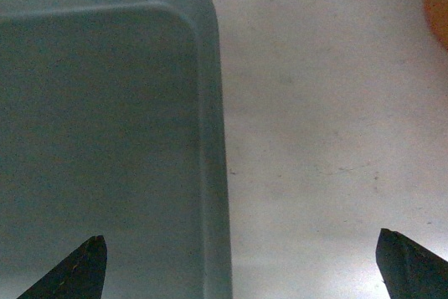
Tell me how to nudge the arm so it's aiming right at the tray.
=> 64 mm left / 20 mm up
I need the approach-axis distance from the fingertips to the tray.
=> 54 mm
